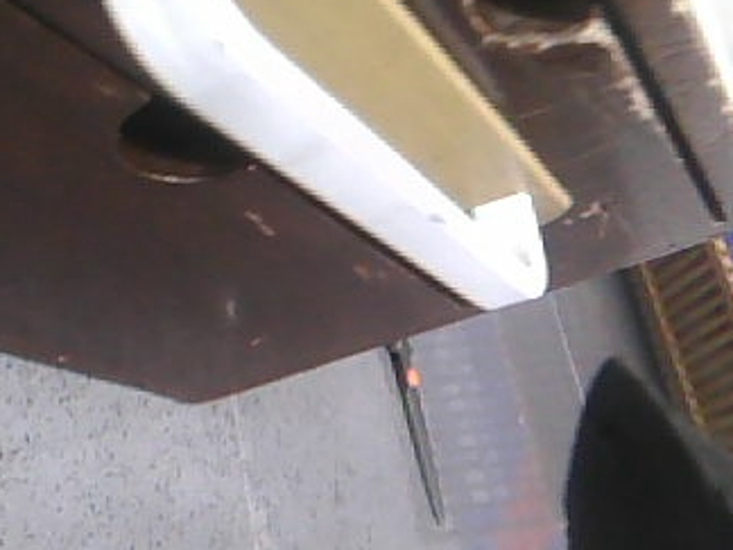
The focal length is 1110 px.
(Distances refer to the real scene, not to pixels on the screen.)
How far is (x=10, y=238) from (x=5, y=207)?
17mm

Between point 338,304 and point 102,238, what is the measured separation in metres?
0.091

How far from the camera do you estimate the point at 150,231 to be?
0.261m

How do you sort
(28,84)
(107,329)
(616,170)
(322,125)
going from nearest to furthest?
(322,125) < (28,84) < (616,170) < (107,329)

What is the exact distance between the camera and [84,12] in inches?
7.05

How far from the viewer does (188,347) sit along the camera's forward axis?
1.125ft

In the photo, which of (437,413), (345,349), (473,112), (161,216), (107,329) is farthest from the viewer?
(437,413)

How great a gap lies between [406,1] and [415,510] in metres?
0.416

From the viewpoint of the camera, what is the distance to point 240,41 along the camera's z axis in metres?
0.152

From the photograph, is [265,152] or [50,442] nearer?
[265,152]

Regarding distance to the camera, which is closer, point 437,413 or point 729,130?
point 729,130

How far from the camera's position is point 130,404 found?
0.370m

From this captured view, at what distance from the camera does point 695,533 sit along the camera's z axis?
3.55 inches

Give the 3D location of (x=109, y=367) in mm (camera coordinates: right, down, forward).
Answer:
(-81, 29, 348)

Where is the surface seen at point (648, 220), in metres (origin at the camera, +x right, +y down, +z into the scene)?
(0.078, -0.015, 0.318)

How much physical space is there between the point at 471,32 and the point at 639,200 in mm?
111

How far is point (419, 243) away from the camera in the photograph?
0.214 meters

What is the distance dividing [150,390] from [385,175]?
212mm

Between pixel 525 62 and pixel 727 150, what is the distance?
80 mm

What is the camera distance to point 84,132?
213 millimetres

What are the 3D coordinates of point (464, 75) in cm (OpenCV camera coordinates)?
(2.0, -4.0, 22.2)

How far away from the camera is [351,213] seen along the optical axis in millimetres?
196
